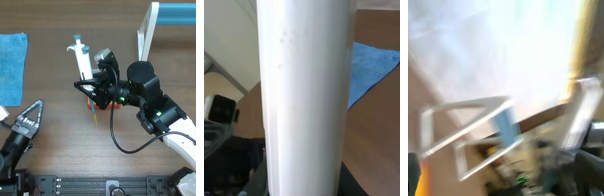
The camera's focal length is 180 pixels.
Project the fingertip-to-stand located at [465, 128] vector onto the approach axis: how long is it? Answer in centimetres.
32.6cm
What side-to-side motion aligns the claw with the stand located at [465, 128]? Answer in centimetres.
Left by 9.6cm
